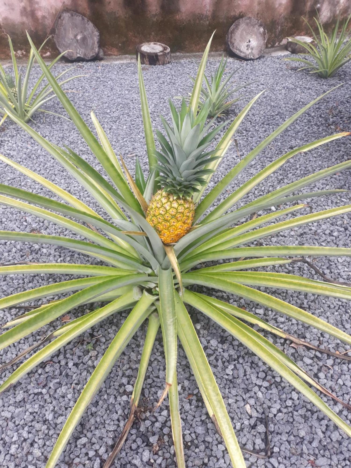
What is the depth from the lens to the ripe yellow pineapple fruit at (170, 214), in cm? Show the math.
Edges: (164, 189), (164, 244)
True span across the view ~ 20.5 cm
Span in pixels = 244 - 189 = 55 px
Focal length ~ 290 px
Distance = focal length * true span / span in pixels = 290 * 20.5 / 55 = 108.1 cm
